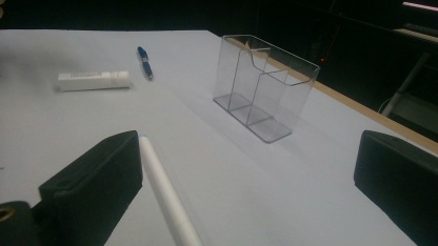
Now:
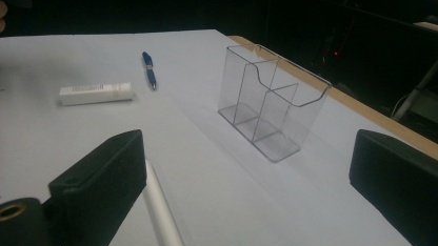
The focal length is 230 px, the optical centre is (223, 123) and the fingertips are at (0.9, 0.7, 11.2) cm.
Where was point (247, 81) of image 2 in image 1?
[240, 71]
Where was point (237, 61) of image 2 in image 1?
[231, 49]
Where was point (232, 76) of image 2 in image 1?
[226, 64]
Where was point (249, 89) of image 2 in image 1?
[241, 80]
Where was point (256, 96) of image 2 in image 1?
[249, 86]
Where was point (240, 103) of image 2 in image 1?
[234, 93]
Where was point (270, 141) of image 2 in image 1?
[263, 125]
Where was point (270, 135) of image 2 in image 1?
[262, 120]
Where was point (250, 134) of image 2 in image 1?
[244, 118]
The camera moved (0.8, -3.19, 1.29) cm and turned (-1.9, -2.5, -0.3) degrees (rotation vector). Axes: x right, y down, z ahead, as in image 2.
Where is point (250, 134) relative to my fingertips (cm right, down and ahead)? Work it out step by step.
Same point in image 1: (244, 118)
Lens distortion: small
Corrected for the turn = (244, 118) rotated by (1.9, 2.5, 0.3) degrees = (254, 110)
Shift in y = 110 - 134 = -24 px
Pixels from centre = 110 - 123 = -13 px
Depth = (focal length * move down - pixels from centre * move ahead) / shift = (230 * (-3.19) - (-13) * 1.29) / (-24) = (-733.7 - (-16.77)) / (-24) = -716.93 / (-24) = 29.9 cm
Right of the camera = (x - centre x) * depth / focal length = (250 - 223) * 29.9 / 230 = 3.5 cm
Down from the camera = (y - centre y) * depth / focal length = (134 - 123) * 29.9 / 230 = 1.4 cm
Offset = (right, down, depth) - fingertips = (3.5, 1.4, 29.9) - (0.9, 0.7, 11.2) = (2.6, 0.7, 18.7) cm
Between the fingers? no
